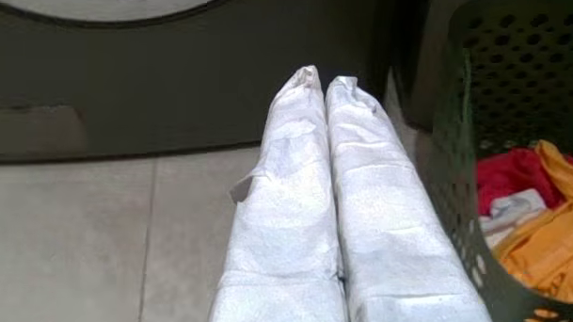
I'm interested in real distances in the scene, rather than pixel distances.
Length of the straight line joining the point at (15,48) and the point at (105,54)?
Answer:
Around 11 cm.
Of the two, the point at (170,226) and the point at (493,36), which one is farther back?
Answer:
The point at (170,226).
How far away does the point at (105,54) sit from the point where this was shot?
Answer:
Around 78 cm.
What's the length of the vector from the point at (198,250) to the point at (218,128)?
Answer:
Around 19 cm.
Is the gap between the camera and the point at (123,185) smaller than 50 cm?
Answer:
No.
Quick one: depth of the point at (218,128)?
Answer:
Around 93 cm.
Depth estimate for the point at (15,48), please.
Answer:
Around 77 cm.
